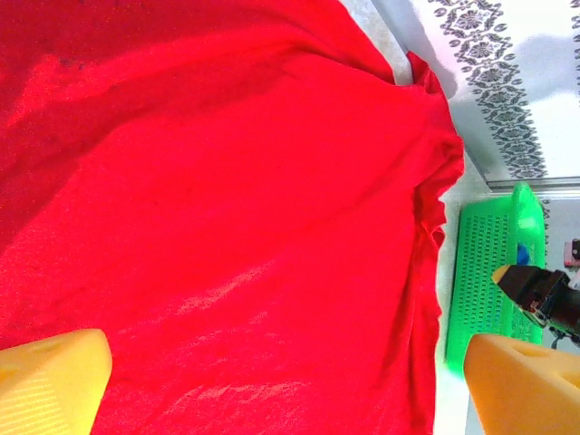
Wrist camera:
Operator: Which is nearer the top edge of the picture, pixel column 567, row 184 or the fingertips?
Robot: pixel column 567, row 184
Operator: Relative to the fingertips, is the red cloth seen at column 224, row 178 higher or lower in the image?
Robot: higher
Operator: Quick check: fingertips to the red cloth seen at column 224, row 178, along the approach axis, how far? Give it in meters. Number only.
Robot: 0.169
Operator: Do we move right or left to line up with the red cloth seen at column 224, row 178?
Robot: left
